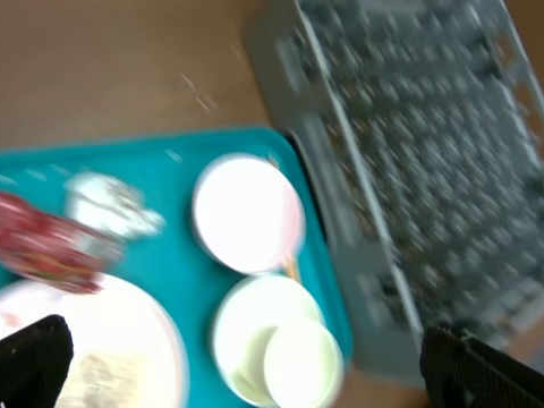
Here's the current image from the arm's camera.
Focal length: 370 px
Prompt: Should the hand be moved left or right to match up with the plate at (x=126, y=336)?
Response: left

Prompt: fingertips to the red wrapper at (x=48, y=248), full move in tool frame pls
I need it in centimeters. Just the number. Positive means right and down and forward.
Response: [-16.7, 9.6, 18.9]

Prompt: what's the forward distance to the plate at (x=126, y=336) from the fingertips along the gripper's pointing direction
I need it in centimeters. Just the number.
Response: 17.4

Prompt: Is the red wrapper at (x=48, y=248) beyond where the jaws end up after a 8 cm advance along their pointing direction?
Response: yes

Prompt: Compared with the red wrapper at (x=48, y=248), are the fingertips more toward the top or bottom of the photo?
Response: bottom

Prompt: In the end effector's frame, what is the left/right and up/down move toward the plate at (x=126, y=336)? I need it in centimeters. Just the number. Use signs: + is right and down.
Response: [-10.8, 18.0]

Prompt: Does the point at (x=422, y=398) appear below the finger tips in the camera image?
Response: yes

